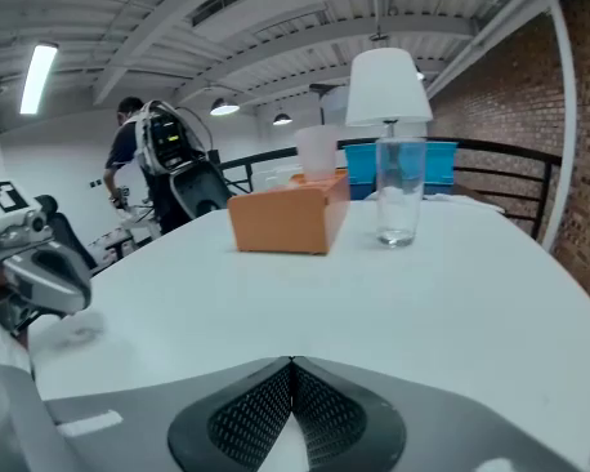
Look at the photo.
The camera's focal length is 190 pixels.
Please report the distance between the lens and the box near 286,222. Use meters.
0.246 m.
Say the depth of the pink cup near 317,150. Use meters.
0.333 m.
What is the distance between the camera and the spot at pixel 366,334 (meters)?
0.126 m.
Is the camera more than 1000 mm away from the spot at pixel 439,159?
Nope.
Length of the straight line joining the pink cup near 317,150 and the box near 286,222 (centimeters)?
16.7 cm.
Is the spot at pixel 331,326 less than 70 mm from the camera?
Nope.
